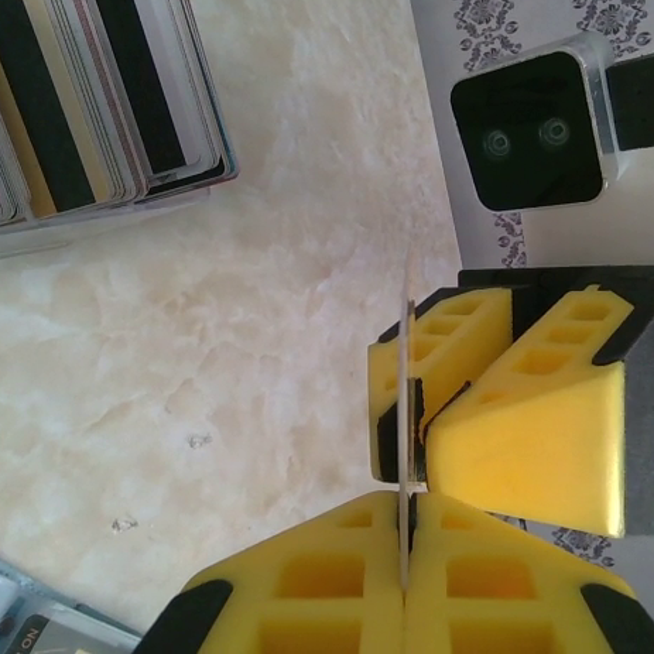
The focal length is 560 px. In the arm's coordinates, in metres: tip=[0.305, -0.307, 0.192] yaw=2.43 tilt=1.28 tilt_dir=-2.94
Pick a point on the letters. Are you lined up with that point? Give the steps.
Letters: pixel (33, 630)
Going straight down, the gripper lands: left of the picture
Offset right in the picture ≈ 0.045 m
Offset up in the picture ≈ -0.030 m
Picture right, in the arm's axes = (cos(yaw), sin(yaw)) = (cos(2.43), sin(2.43)) = (-0.757, 0.653)
Picture up, in the arm's axes = (-sin(yaw), cos(yaw)) = (-0.653, -0.757)
Move = offset right × picture right + offset up × picture up = 0.045 × (-0.757, 0.653) + (-0.030) × (-0.653, -0.757) = (-0.014, 0.052) m
Target = tip + move = (0.305, -0.307) + (-0.014, 0.052) = (0.291, -0.255) m
Length of the move = √((-0.014)² + 0.052²) = 0.054 m
Lined up (within 0.02 m)? 0.054 ≥ 0.02, so no
